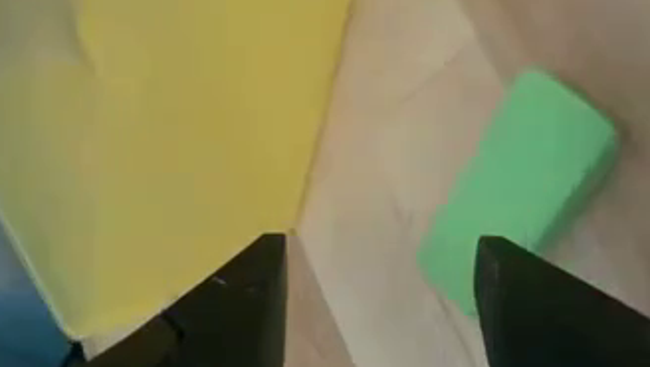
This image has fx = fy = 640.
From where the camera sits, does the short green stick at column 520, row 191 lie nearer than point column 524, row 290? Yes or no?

no

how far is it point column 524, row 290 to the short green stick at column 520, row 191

roughly 4.4 centimeters

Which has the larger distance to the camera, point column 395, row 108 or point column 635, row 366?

point column 395, row 108

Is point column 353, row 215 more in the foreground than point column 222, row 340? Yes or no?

no

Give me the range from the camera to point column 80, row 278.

roughly 16.2 centimeters

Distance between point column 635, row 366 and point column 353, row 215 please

roughly 11.7 centimeters

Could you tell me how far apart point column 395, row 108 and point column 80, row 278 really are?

roughly 9.0 centimeters

